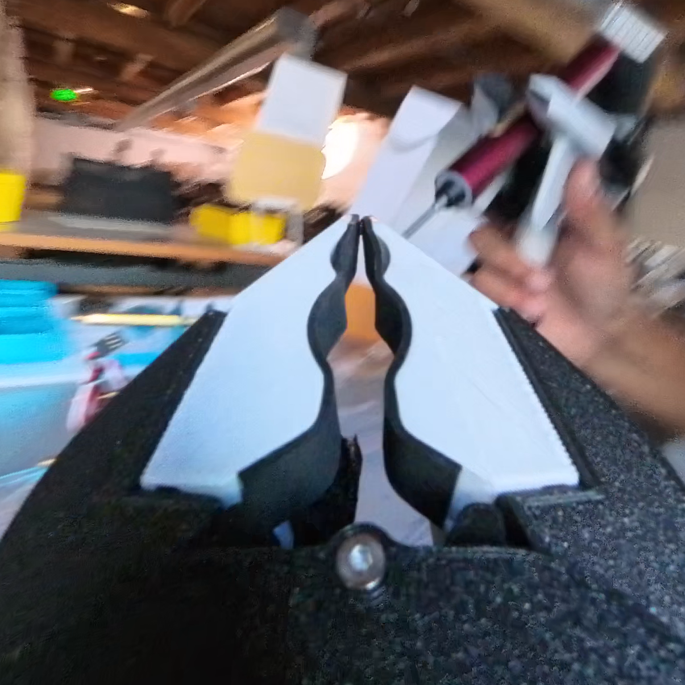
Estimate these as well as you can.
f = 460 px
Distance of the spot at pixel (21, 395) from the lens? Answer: about 38.4 centimetres
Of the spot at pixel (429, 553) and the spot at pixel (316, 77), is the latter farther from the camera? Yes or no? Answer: yes
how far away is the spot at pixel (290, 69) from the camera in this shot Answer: about 123.8 centimetres
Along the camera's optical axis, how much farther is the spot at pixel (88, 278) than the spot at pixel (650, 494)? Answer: about 121.1 centimetres
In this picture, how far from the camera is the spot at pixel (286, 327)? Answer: about 9.1 centimetres
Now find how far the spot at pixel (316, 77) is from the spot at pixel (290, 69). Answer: about 10.2 centimetres
